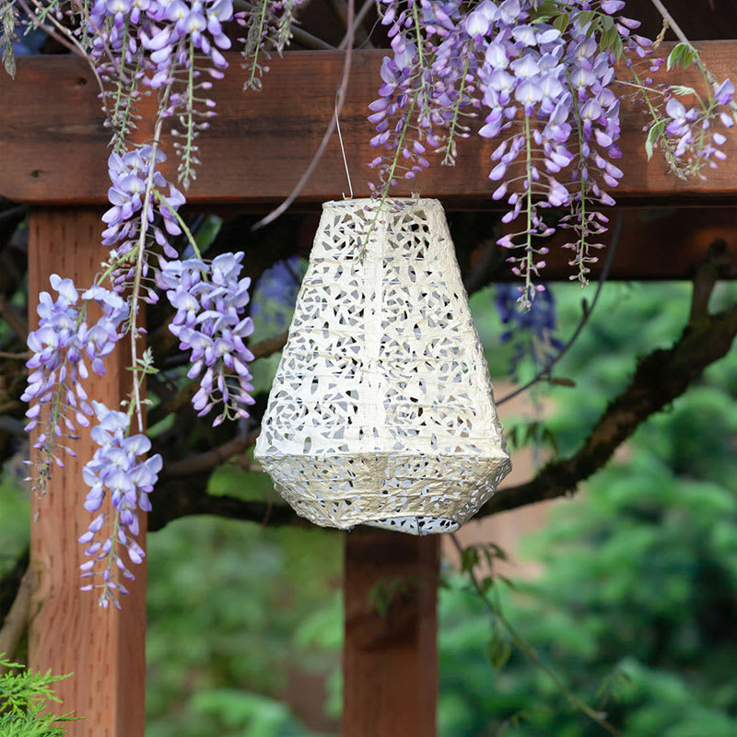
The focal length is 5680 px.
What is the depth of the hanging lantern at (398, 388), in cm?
546.1
